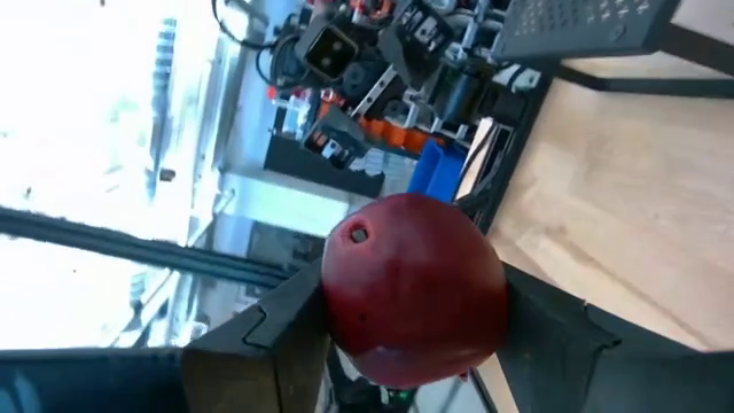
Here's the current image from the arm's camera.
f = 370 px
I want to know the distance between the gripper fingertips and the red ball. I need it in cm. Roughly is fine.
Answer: roughly 3 centimetres
